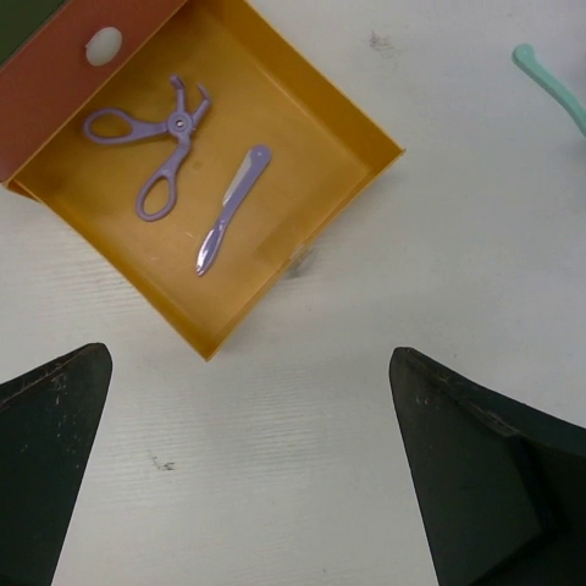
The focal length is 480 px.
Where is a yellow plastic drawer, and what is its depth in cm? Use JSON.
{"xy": [274, 100], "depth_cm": 35.1}
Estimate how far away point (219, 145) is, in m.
0.349
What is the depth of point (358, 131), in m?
0.323
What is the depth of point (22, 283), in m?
0.345
